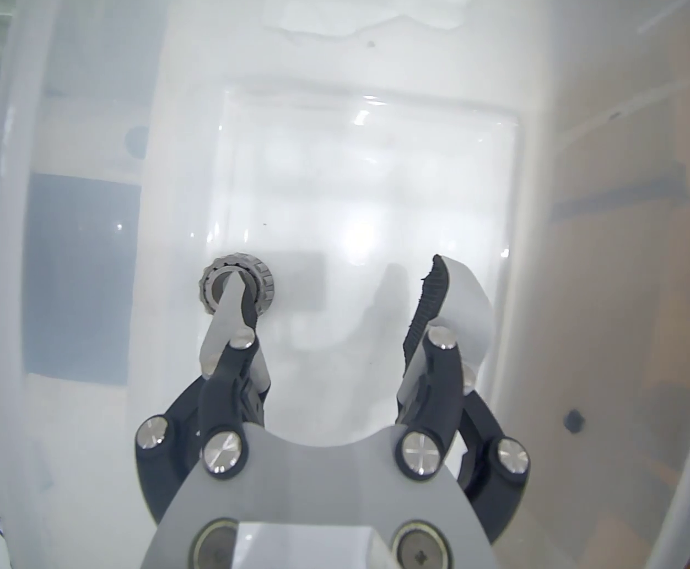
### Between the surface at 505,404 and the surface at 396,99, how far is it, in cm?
18.4

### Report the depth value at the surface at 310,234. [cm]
14.5

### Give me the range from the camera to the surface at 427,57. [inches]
5.5

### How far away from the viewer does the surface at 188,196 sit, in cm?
14.0

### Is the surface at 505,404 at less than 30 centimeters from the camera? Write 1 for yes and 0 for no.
1

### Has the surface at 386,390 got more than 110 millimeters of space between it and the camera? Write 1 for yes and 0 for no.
1

